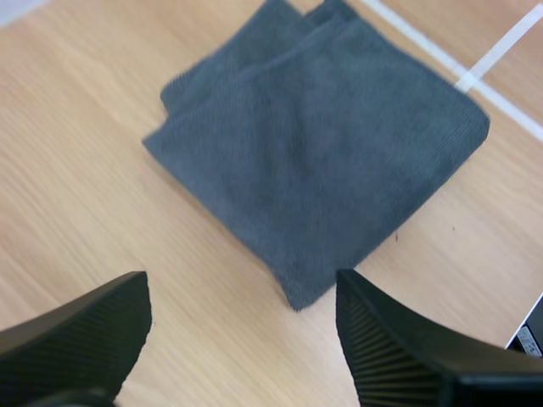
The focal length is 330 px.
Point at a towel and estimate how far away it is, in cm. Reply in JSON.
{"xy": [322, 145], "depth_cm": 23.4}
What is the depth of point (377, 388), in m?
0.08
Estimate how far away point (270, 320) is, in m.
0.22
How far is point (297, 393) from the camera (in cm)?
20.6
